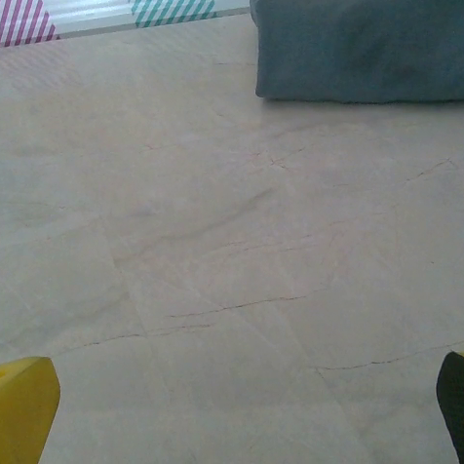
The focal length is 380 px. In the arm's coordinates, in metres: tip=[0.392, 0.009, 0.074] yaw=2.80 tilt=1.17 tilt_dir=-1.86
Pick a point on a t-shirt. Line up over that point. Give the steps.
T-shirt: pixel (412, 50)
Spot straight below the gripper: (267, 436)
Error right in the picture: about 0.099 m
Error up in the picture: about 0.197 m
Picture right, in the arm's axes = (cos(yaw), sin(yaw)) = (cos(2.80), sin(2.80)) = (-0.942, 0.335)
Picture up, in the arm's axes = (-sin(yaw), cos(yaw)) = (-0.335, -0.942)
Move = error right * picture right + error up * picture up = 0.099 * (-0.942, 0.335) + 0.197 * (-0.335, -0.942) = (-0.159, -0.152) m
Goal = tip + move = (0.392, 0.009) + (-0.159, -0.152) = (0.233, -0.143) m
Distance to move = sqrt((-0.159)^2 + (-0.152)^2) = 0.220 m
Lined up before moving (within 0.02 m)? 0.220 >= 0.02, so no
